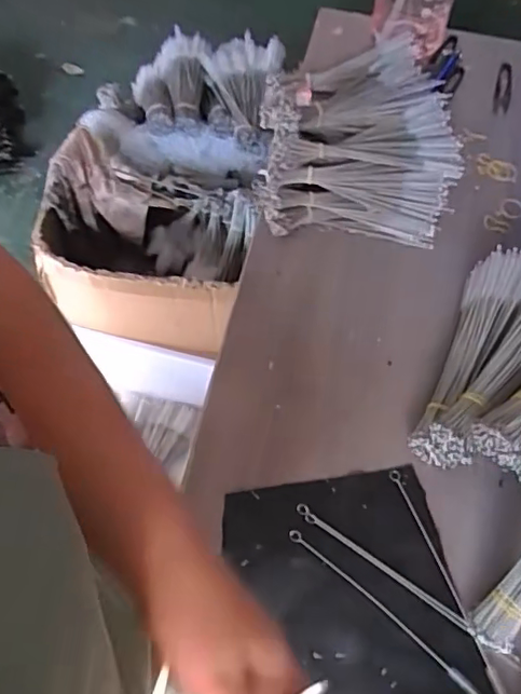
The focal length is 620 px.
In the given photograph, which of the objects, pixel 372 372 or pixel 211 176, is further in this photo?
pixel 211 176

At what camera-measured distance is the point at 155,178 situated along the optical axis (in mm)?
1228

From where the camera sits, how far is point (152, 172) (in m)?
1.283

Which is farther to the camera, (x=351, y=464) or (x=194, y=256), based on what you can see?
(x=194, y=256)

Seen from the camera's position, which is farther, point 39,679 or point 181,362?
point 181,362

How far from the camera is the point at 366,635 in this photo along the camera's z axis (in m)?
0.535

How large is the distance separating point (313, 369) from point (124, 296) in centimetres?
50.1

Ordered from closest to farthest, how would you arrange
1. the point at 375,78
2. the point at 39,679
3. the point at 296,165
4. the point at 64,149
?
the point at 39,679 → the point at 296,165 → the point at 375,78 → the point at 64,149

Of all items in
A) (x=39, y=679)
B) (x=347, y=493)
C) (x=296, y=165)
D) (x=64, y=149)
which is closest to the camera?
(x=39, y=679)

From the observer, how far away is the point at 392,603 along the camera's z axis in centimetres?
54.7

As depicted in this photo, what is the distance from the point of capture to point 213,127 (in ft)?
3.977

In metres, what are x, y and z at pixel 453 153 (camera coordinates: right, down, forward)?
(0.229, -0.226, 0.737)

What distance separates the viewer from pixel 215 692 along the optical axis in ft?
0.936

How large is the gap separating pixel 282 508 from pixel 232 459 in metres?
0.074

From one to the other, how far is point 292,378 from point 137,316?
531mm

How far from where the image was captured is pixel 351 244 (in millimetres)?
774

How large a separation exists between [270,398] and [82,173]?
0.696 m

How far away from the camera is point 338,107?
803mm

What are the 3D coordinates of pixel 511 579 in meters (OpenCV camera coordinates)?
(0.216, 0.199, 0.506)

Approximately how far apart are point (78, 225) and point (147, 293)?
23.3cm

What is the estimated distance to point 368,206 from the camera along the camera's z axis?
0.760 meters

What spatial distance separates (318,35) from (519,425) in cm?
74.9

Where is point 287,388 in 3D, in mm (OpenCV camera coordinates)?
(30, 45, 659)
